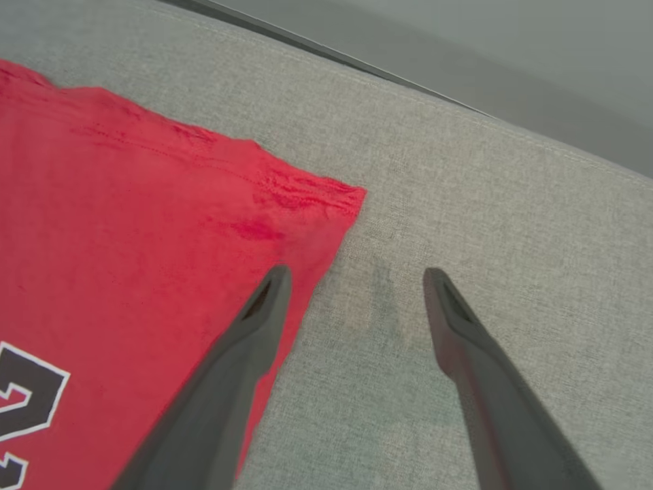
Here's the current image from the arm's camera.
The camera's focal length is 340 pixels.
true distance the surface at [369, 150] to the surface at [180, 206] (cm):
11.3
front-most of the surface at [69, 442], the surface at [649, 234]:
surface at [69, 442]
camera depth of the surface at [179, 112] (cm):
19.8
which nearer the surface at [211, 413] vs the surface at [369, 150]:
surface at [211, 413]
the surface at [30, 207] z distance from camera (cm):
18.5
